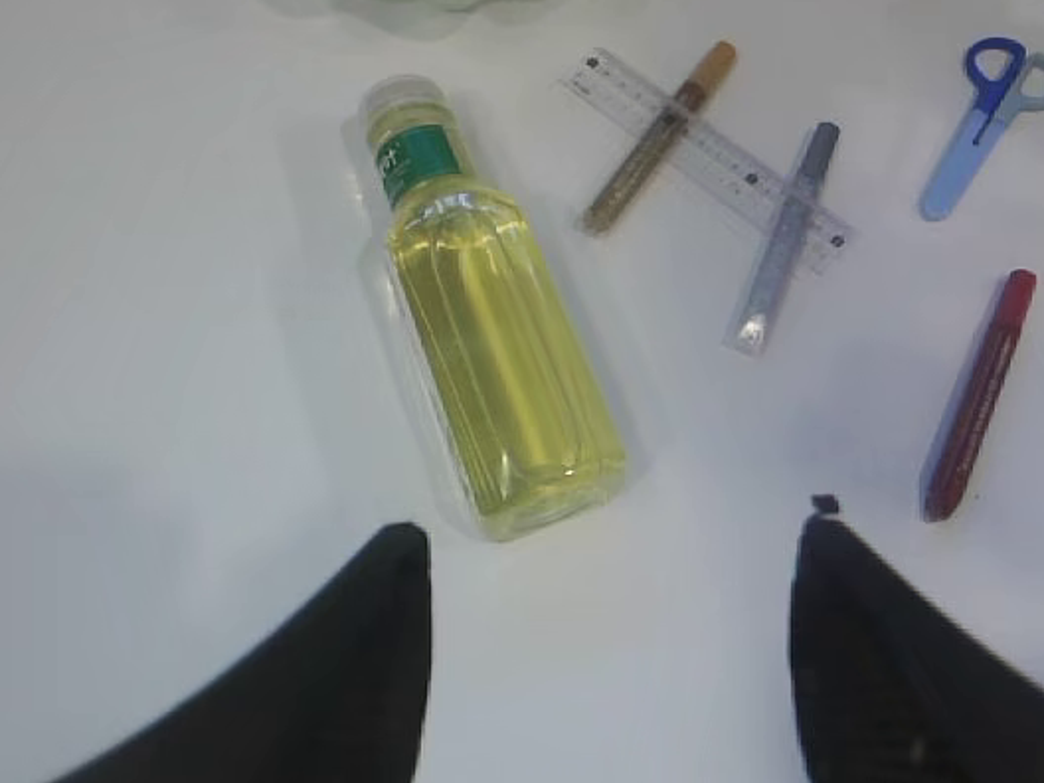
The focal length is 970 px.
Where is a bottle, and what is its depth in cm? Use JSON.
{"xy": [528, 428], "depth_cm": 35.6}
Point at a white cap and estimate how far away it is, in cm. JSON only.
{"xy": [406, 87], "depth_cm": 42.8}
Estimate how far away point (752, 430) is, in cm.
42.2
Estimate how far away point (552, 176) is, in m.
0.470
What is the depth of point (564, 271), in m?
0.448
